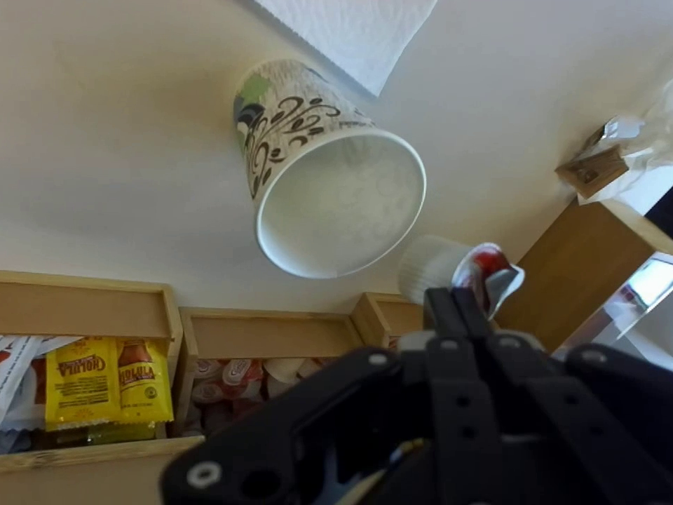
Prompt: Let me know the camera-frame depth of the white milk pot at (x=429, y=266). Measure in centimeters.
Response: about 18 centimeters

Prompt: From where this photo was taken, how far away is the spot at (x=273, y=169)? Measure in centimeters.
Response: about 24 centimeters

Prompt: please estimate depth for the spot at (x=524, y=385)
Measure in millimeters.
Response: about 103 millimeters

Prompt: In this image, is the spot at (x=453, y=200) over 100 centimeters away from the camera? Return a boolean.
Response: false

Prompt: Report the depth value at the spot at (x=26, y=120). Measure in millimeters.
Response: about 285 millimeters

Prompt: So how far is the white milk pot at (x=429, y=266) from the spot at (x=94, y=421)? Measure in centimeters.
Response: about 25 centimeters

